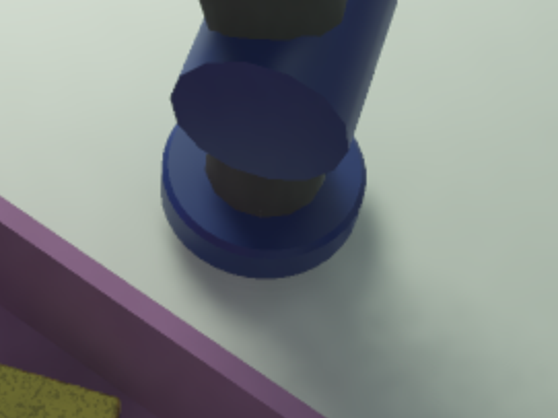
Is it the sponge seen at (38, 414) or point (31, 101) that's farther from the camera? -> Point (31, 101)
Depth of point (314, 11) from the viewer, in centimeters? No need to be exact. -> 66 centimeters
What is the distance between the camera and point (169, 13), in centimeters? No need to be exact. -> 94 centimeters
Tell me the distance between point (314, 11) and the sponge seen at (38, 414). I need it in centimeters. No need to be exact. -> 28 centimeters
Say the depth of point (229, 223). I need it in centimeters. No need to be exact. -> 81 centimeters
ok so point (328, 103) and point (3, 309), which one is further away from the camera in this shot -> Point (3, 309)
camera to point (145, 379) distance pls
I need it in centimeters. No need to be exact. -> 74 centimeters
